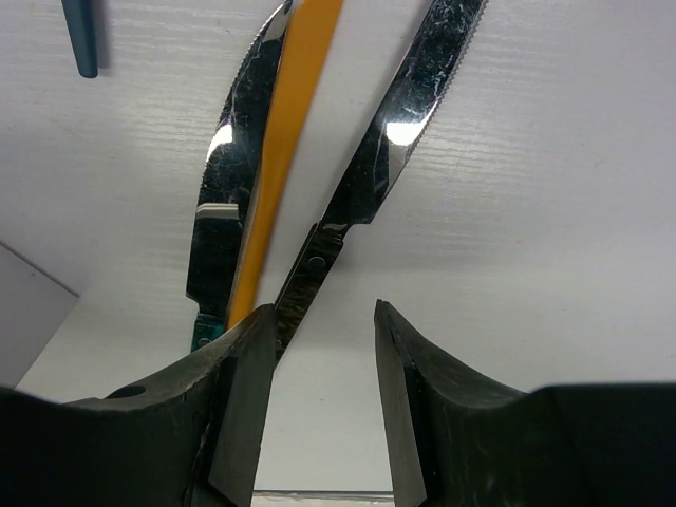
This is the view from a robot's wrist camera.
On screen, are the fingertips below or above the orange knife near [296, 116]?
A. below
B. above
A. below
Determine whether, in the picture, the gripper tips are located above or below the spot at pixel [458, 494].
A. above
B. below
A. above
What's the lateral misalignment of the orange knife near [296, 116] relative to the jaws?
Left: 0.9 centimeters
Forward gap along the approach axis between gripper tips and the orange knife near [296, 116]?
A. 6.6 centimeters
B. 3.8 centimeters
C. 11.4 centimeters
B. 3.8 centimeters
